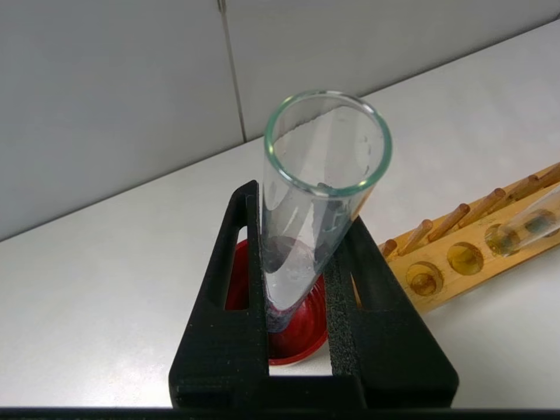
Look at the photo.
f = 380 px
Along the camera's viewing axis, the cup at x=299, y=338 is 285 millimeters out.
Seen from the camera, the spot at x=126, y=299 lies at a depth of 329 millimeters.
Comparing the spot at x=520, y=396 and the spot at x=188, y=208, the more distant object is the spot at x=188, y=208.
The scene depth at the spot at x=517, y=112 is 401 millimeters.
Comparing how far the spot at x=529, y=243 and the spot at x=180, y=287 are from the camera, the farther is the spot at x=180, y=287.
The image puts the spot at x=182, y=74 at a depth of 287 millimeters.
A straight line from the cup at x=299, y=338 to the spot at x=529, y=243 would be 167 millimeters long.
